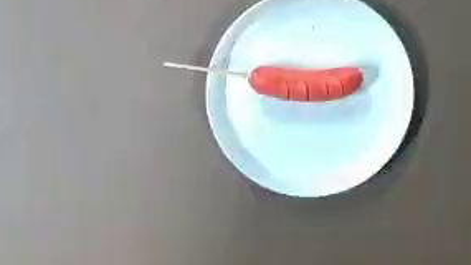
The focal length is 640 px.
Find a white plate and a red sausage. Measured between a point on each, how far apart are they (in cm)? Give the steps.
White plate: at (298, 148), depth ≈ 59.1 cm
Red sausage: at (276, 81), depth ≈ 55.3 cm
Gap in the image plane ≈ 6.1 cm
Depth gap = 59.1 - 55.3 = 3.8 cm
Straight-line distance = √(gap in the image plane² + depth gap²) = √(6.1² + 3.8²) = 7.2 cm
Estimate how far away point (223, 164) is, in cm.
59.9
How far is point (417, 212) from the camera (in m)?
0.600
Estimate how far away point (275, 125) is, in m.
0.587
